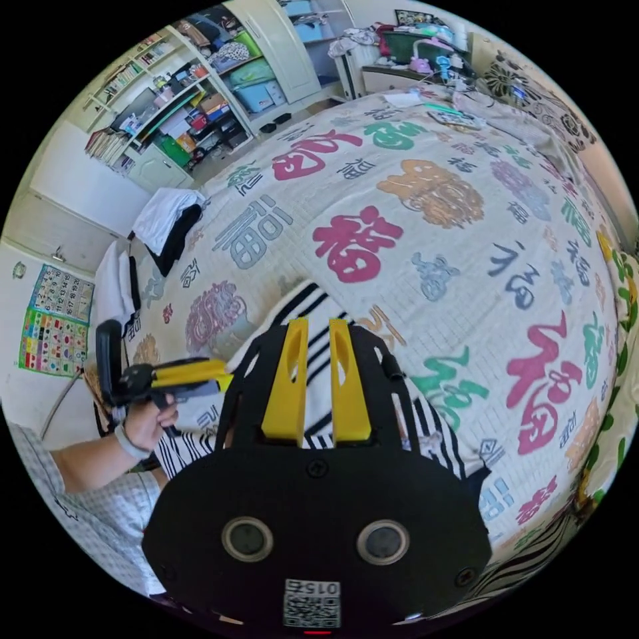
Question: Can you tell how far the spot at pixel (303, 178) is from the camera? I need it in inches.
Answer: ~10.4 in.

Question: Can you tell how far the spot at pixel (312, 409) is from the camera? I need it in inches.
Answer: ~8.0 in.

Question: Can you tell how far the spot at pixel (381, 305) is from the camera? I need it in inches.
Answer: ~7.9 in.

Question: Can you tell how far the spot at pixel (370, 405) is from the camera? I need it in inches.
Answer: ~2.6 in.

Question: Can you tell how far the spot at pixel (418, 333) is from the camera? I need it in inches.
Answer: ~7.2 in.

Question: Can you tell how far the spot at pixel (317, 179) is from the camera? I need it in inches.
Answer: ~10.1 in.

